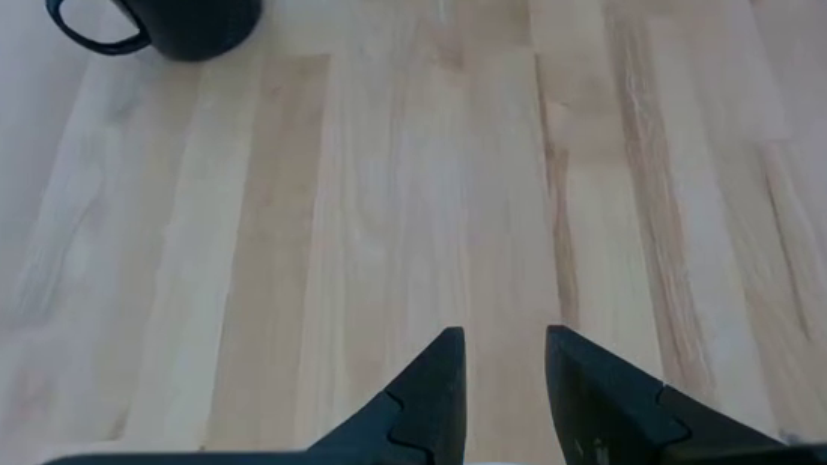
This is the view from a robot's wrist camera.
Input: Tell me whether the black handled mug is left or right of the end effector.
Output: left
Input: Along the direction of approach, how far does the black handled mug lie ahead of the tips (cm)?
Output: 26
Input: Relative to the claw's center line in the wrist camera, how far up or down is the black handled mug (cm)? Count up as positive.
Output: +10
